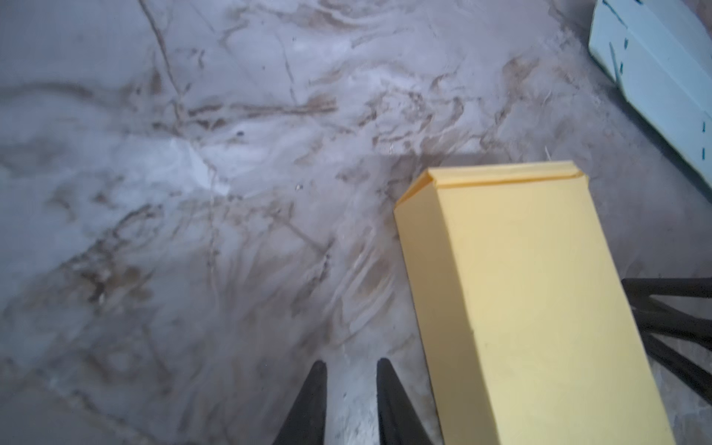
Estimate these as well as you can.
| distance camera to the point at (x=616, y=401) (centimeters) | 11.4 |
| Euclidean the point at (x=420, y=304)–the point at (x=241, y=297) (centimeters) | 9.0 |
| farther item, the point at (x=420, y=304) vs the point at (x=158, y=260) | point at (x=420, y=304) |
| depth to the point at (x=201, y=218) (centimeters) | 11.6 |
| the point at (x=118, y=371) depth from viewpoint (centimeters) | 9.7 |
